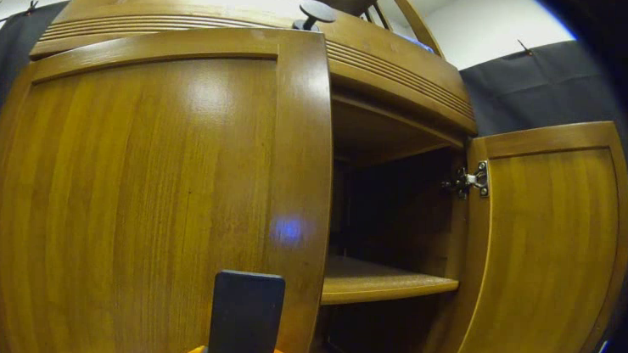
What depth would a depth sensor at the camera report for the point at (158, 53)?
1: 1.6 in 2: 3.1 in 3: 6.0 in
3
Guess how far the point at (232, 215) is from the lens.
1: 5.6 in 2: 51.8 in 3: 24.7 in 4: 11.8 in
1
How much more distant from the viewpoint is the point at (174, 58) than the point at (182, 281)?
1.2 in
